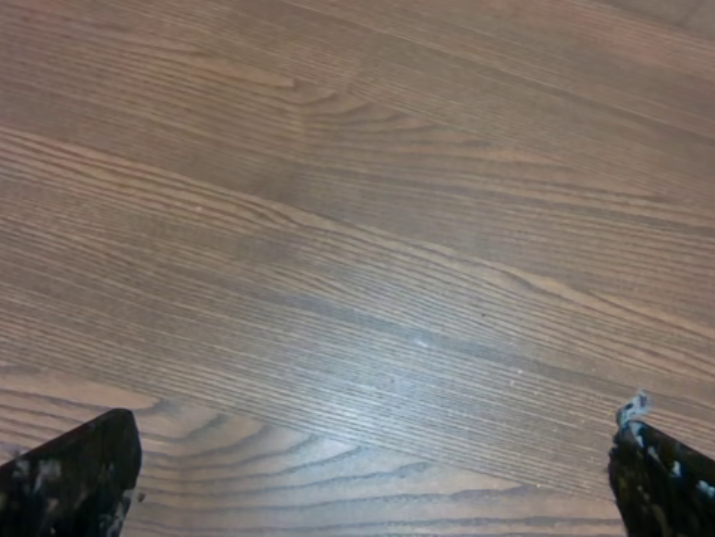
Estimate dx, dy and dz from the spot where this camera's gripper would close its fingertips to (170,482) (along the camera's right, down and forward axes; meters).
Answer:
(-0.121, 0.100, 0.211)

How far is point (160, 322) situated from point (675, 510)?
325 millimetres

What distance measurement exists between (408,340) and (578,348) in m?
0.14

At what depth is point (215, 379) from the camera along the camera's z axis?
0.33 meters

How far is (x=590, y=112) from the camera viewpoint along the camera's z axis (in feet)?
1.57

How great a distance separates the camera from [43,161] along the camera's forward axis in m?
0.37

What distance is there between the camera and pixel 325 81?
1.442ft

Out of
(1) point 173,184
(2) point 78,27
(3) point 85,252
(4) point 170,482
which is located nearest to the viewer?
(4) point 170,482

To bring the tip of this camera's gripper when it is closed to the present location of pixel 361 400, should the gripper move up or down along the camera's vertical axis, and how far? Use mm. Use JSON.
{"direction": "down", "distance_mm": 59}

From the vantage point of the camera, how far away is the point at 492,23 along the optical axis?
0.50 metres

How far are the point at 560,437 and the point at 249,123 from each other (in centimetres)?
35.2

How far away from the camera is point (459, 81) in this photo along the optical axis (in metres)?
0.47

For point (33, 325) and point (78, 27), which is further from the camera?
point (78, 27)

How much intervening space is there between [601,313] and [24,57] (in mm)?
517

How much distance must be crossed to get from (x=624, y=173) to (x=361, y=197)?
26.6cm

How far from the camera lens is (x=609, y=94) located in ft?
1.62

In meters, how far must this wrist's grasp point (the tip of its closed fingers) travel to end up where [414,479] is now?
0.26

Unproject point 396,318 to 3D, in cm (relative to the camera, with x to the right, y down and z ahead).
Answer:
(3.0, 3.8, 36.7)

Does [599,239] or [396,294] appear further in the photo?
[599,239]

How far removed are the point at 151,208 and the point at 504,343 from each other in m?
0.29

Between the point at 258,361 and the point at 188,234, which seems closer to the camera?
the point at 258,361

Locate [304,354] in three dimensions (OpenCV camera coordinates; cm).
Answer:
(-3.7, 6.1, 34.7)

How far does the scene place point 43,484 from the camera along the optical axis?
71mm

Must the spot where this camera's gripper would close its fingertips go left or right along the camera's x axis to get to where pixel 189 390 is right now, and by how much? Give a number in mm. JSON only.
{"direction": "left", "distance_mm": 115}

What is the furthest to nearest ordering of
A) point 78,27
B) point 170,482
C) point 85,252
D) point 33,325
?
1. point 78,27
2. point 85,252
3. point 33,325
4. point 170,482

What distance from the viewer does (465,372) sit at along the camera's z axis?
1.182 ft

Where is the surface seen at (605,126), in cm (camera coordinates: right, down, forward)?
(25.2, -14.4, 47.6)
